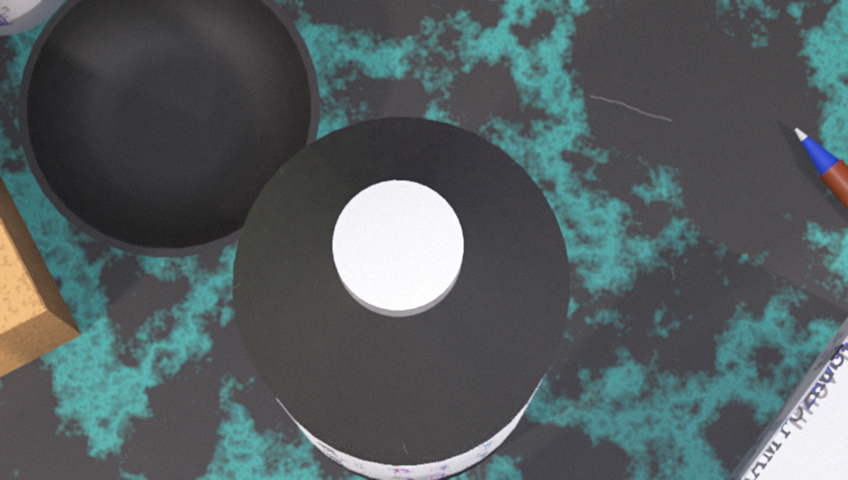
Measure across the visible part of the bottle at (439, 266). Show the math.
Real size: about 8.7 cm
Opposite edges: (277, 398), (538, 186)
Apparent size = sqrt((538 - 277)^2 + (398 - 186)^2) = 336 px
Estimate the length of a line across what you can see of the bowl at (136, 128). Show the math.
Real size: about 10.1 cm
Opposite edges: (19, 128), (317, 128)
Apparent size = 317 - 19 = 298 px
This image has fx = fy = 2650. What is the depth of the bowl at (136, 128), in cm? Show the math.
Distance = focal length * real size / apparent size = 2650 * 10.1 / 298 = 89.8 cm
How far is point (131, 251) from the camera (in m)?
0.89
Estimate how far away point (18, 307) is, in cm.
83.5
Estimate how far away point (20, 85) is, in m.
0.90
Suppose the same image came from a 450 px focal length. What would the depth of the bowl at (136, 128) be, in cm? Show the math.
Distance = focal length * real size / apparent size = 450 * 10.1 / 298 = 15.3 cm
